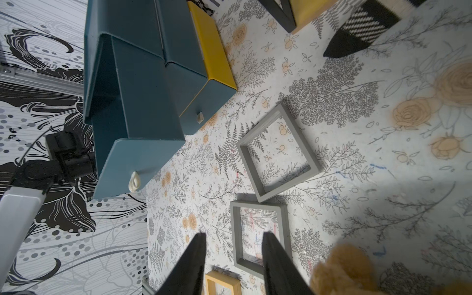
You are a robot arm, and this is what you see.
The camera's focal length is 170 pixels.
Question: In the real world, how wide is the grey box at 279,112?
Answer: 110 mm.

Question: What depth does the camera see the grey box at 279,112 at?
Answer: 258 mm.

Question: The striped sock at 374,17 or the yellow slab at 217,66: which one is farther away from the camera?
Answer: The yellow slab.

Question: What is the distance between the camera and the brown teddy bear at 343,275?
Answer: 150 mm.

